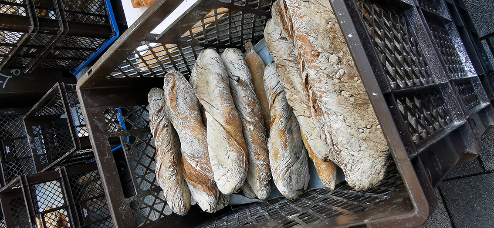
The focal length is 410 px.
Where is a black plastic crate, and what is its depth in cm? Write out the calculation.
Location: (58, 129)
Endpoints: (56, 83), (59, 165)
Apparent size = sqrt((59 - 56)^2 + (165 - 83)^2) = 82 px
True size: about 32.0 cm
Distance = focal length * true size / apparent size = 410 * 32.0 / 82 = 160.0 cm
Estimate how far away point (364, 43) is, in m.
0.649
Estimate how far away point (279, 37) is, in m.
0.951
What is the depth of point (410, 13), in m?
0.822
